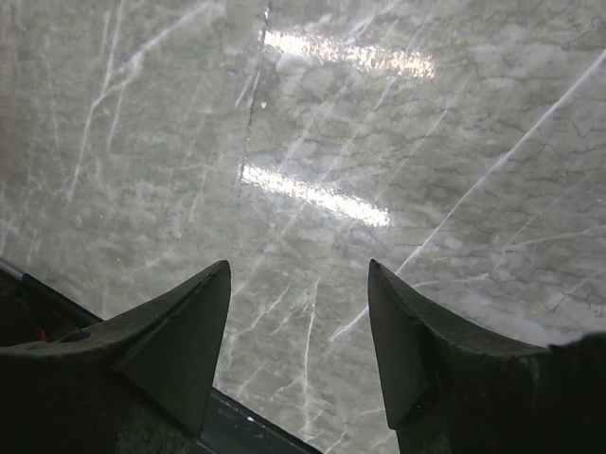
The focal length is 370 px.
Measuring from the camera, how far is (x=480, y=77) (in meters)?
0.194

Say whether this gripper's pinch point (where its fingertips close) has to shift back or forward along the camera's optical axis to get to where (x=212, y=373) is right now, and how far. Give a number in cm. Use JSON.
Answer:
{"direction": "back", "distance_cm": 2.4}

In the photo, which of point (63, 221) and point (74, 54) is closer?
point (74, 54)

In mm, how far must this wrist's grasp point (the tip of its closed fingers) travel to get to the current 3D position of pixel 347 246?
105

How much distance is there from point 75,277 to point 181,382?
1.217 feet

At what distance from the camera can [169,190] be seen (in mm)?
307

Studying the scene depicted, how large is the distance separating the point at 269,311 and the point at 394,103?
177 millimetres

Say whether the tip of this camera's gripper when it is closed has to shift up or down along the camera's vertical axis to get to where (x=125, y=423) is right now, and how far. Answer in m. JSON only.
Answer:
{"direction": "down", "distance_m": 0.019}

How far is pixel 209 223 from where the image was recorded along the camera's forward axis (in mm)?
296

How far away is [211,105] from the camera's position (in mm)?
270

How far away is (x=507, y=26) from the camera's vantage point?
0.184 m

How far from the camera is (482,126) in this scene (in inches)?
7.84

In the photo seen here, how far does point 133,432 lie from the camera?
2.86 inches

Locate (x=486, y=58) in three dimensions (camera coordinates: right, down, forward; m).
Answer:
(0.091, -0.087, 0.191)

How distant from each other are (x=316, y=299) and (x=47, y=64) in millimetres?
322

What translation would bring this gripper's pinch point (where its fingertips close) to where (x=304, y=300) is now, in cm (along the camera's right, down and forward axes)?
(0.1, 3.7, 12.5)

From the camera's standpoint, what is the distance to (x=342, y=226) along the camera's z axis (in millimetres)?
248

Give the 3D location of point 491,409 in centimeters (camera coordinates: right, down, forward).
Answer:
(2.6, 2.7, 5.3)

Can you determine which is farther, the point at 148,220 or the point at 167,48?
the point at 148,220

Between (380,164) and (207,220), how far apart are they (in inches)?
5.76

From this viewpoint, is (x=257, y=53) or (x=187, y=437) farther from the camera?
(x=257, y=53)

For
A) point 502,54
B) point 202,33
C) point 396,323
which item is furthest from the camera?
point 202,33

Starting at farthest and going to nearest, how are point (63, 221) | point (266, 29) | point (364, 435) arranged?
point (63, 221) → point (364, 435) → point (266, 29)

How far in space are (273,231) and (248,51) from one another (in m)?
0.124

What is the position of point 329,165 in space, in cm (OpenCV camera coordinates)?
(1.3, -3.8, 24.2)

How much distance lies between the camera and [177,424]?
0.305 feet

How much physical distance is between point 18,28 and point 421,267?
1.351 feet
